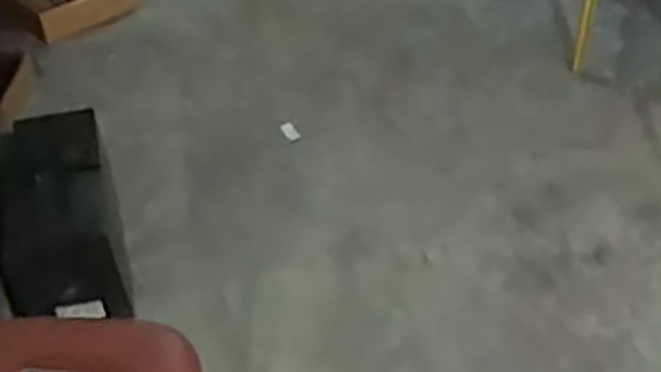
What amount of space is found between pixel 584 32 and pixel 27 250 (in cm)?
128.4

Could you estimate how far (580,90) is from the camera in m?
2.37

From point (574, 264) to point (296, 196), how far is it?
0.55 metres

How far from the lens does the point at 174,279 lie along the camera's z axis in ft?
6.32

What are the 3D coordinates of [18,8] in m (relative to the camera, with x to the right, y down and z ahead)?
(-0.682, -0.387, 2.280)

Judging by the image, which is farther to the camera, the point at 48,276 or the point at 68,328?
the point at 48,276

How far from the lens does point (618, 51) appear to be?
7.473 feet

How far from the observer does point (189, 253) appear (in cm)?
194.5

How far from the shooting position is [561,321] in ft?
5.63

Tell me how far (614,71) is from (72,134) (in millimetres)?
1234

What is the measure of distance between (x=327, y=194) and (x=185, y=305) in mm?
347

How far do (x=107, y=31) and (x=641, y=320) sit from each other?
1.33 meters

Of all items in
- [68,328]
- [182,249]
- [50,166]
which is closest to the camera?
[68,328]

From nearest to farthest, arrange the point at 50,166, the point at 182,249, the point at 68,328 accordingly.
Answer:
the point at 68,328 → the point at 50,166 → the point at 182,249

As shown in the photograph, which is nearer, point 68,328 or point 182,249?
point 68,328

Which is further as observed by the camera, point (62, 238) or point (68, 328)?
point (62, 238)

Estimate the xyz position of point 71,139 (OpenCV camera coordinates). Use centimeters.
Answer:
(-44.1, -7.8, 176.0)

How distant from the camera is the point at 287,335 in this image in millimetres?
1768

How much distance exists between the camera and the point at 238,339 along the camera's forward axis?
1905 millimetres

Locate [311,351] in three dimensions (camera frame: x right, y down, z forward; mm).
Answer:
(-33, 289, 1744)

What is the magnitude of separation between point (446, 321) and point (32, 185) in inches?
29.58

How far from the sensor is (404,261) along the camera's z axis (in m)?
1.99

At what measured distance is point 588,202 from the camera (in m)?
2.15
